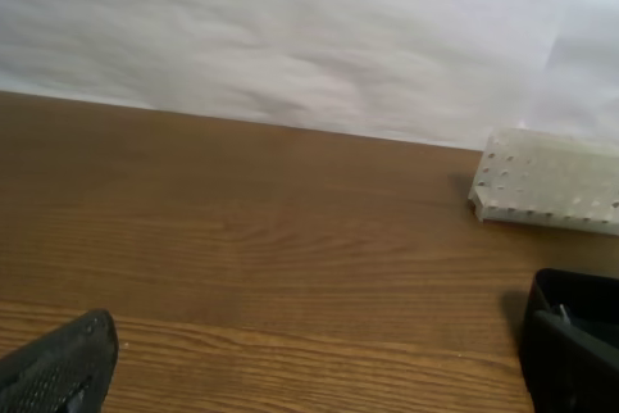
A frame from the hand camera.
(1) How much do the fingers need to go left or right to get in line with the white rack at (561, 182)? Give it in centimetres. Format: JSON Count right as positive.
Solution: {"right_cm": 24.8}
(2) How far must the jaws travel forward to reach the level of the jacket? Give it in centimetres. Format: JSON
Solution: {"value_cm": null}
